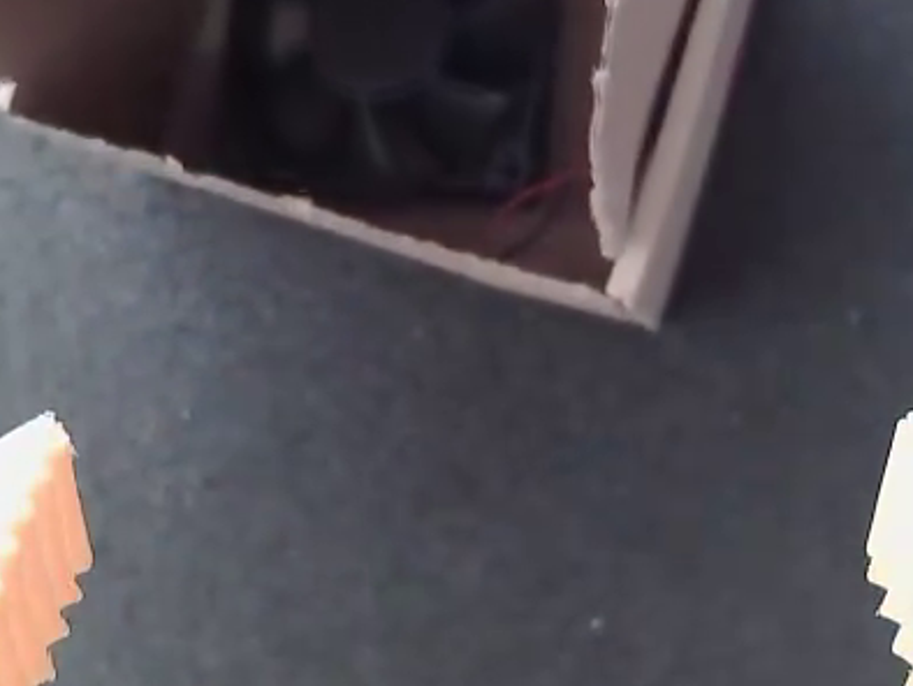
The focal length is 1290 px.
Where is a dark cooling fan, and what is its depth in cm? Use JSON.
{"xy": [392, 42], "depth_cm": 36.2}
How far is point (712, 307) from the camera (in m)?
0.355
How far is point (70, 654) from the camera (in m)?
0.386
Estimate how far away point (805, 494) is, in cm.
34.3
